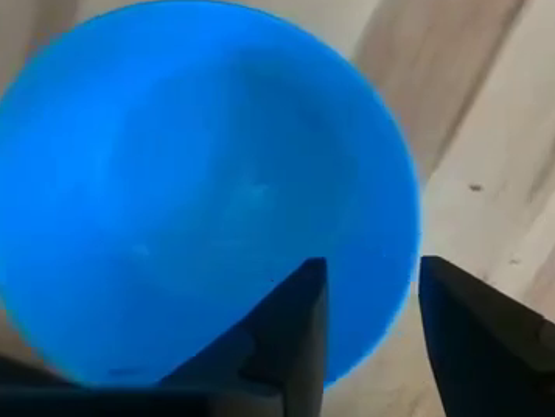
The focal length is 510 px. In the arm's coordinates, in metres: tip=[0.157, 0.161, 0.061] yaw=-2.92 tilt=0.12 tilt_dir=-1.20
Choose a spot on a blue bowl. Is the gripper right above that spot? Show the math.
Blue bowl: at (191, 189)
Where the gripper would land: (367, 196)
Offset right in the image ≈ -0.066 m
Offset up in the image ≈ -0.002 m
Image right, in the arm's axes = (cos(yaw), sin(yaw)) = (cos(-2.92), sin(-2.92)) = (-0.976, -0.220)
Image up, in the arm's axes = (-sin(yaw), cos(yaw)) = (0.220, -0.976)
Move = offset right * image right + offset up * image up = -0.066 * (-0.976, -0.220) + (-0.002) * (0.220, -0.976) = (0.064, 0.016) m
Target = tip + move = (0.157, 0.161) + (0.064, 0.016) = (0.221, 0.177) m
Distance to move = sqrt(0.064^2 + 0.016^2) = 0.066 m
Lined up (within 0.02 m)? 0.066 >= 0.02, so no
